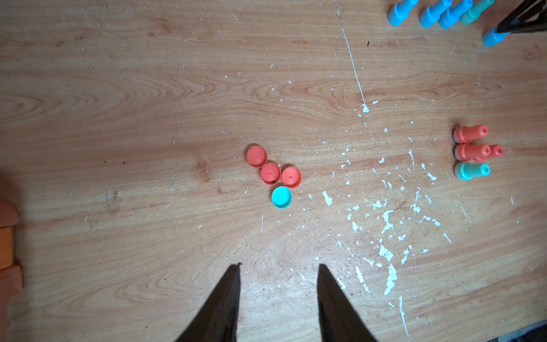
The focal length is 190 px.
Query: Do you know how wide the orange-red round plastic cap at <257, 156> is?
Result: 2.6 centimetres
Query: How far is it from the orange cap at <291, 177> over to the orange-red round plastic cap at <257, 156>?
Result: 5.2 centimetres
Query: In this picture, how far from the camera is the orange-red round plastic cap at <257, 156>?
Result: 24.8 centimetres
